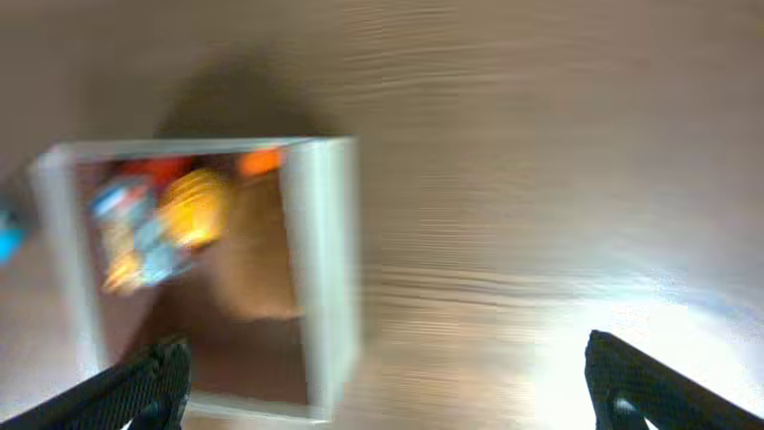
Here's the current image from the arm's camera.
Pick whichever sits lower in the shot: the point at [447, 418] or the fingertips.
the point at [447, 418]
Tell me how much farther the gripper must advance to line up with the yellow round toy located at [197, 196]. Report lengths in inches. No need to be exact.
about 7 in
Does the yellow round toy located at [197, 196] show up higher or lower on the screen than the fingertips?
higher
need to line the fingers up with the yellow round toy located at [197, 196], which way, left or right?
left
